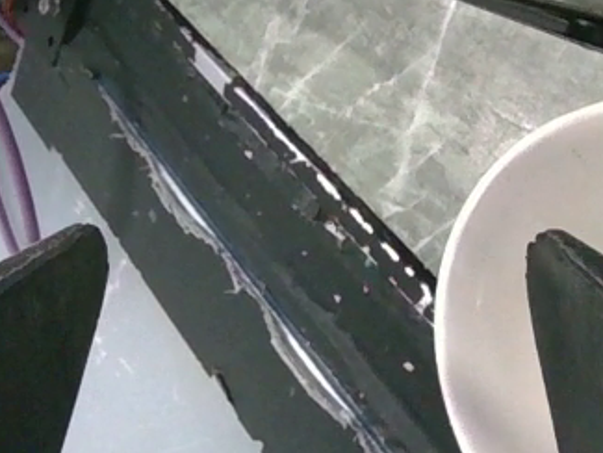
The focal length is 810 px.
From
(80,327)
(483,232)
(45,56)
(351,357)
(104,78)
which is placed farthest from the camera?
(45,56)

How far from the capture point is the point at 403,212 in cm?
29.6

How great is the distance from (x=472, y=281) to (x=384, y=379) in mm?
108

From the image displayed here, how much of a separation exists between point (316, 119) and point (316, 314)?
78 mm

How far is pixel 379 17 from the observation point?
0.975 feet

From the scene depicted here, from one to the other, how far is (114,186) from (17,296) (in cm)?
32.7

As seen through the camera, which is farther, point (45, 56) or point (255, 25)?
point (45, 56)

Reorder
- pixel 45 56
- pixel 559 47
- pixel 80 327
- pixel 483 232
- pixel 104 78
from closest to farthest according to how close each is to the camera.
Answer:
1. pixel 80 327
2. pixel 483 232
3. pixel 559 47
4. pixel 104 78
5. pixel 45 56

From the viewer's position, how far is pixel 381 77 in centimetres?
29.9

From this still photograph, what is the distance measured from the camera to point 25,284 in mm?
117

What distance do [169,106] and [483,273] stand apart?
23.2 centimetres

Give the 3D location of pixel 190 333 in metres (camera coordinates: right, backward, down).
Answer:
(-0.052, -0.390, 0.049)

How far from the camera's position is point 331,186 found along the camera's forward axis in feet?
1.052

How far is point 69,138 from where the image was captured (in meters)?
0.467

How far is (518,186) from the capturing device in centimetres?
19.5

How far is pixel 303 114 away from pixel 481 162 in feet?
0.296

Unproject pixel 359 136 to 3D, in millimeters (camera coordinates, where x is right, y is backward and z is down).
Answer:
(22, -309, -35)

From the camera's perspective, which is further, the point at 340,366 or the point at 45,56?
the point at 45,56

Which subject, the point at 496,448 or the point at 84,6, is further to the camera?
the point at 84,6

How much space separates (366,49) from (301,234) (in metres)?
0.081

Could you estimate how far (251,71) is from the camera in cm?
35.5

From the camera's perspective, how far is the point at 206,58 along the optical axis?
37.4 centimetres

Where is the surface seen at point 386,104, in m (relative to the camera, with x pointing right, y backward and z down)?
(0.032, -0.298, -0.046)
